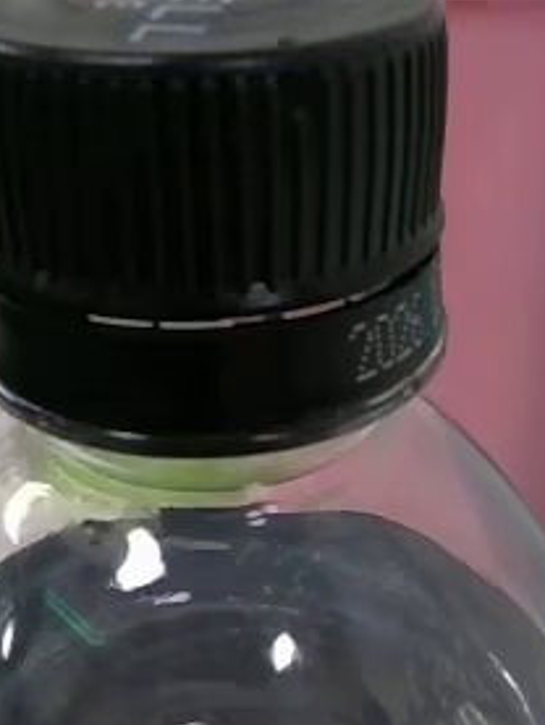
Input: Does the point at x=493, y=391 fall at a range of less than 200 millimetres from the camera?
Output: no
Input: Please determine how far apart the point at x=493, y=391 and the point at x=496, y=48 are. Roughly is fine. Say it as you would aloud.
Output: one hundred three millimetres
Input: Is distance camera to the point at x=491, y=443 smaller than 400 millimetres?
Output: yes
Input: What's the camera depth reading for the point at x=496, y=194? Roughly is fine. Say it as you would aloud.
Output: two hundred ninety-one millimetres
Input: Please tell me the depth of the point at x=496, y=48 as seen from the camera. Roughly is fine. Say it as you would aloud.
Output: two hundred seventy-one millimetres
